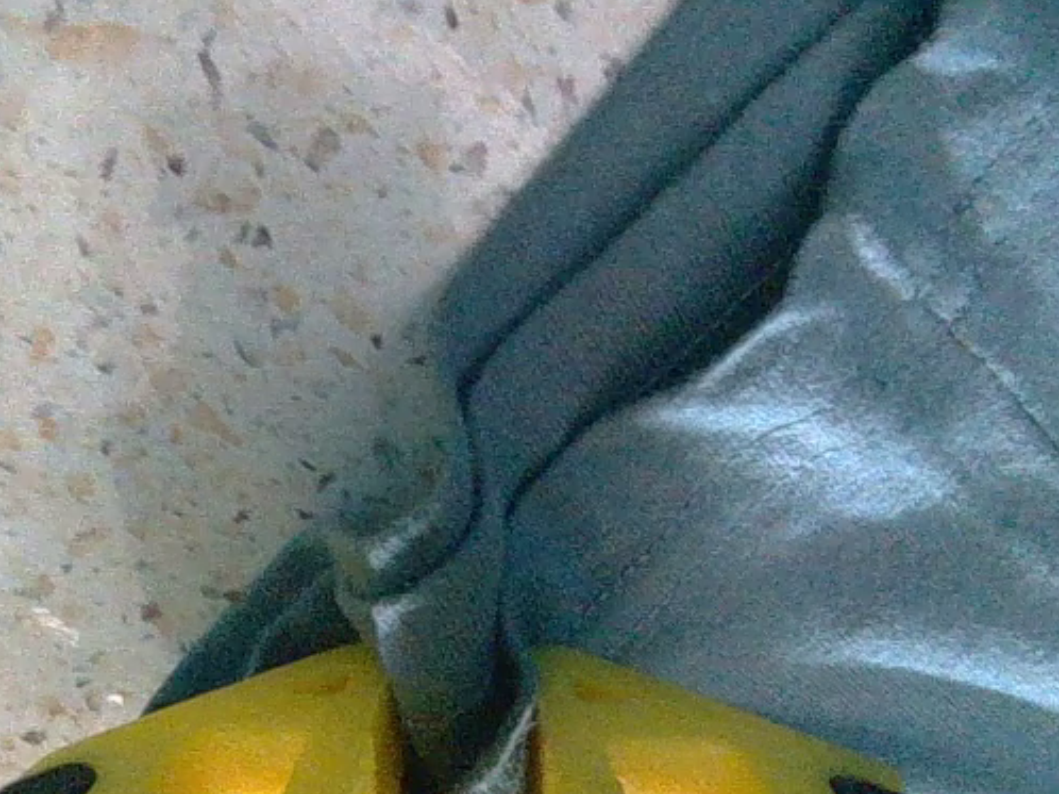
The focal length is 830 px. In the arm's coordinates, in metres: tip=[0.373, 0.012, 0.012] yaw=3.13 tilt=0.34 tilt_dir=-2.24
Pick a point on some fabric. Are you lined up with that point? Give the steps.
Fabric: pixel (783, 345)
Going straight down, the gripper lands at: (457, 686)
Error right in the image ≈ 0.038 m
Error up in the image ≈ 0.037 m
Image right, in the arm's axes = (cos(yaw), sin(yaw)) = (cos(3.13), sin(3.13)) = (-1.000, 0.012)
Image up, in the arm's axes = (-sin(yaw), cos(yaw)) = (-0.012, -1.000)
Move = error right × image right + error up × image up = 0.038 × (-1.000, 0.012) + 0.037 × (-0.012, -1.000) = (-0.038, -0.037) m
Target = tip + move = (0.373, 0.012) + (-0.038, -0.037) = (0.335, -0.025) m
Distance to move = √((-0.038)² + (-0.037)²) = 0.053 m
Lined up (within 0.02 m)? 0.053 ≥ 0.02, so no
